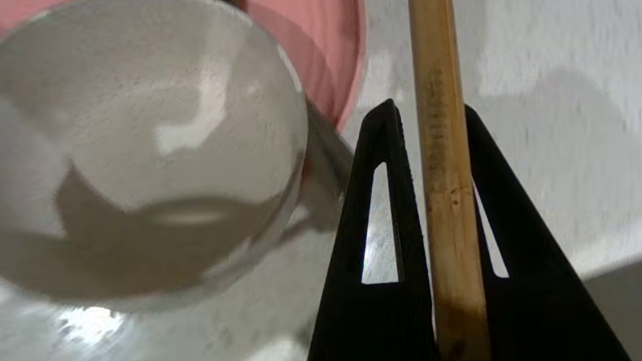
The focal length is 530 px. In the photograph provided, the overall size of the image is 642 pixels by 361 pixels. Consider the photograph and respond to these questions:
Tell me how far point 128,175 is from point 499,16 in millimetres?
190

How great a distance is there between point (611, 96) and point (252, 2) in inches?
7.53

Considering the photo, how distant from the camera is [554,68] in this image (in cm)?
26.1

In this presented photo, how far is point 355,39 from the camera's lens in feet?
0.744

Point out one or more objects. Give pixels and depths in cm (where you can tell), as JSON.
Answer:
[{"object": "chopstick", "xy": [442, 114]}, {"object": "bowl", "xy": [115, 148], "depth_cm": 22.6}]

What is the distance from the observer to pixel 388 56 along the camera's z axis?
24.9 centimetres

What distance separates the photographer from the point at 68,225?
0.694 feet

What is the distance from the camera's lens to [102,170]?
0.739 ft

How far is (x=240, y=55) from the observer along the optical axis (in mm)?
210

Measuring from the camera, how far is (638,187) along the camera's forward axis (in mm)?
267

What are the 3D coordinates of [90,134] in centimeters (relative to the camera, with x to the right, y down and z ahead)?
(-9.1, -1.9, 22.3)

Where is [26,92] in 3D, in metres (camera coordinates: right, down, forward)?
(-0.105, -0.032, 0.201)

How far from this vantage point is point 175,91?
0.227 m

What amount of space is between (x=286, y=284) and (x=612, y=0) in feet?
0.748

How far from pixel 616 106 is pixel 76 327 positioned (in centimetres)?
28.0
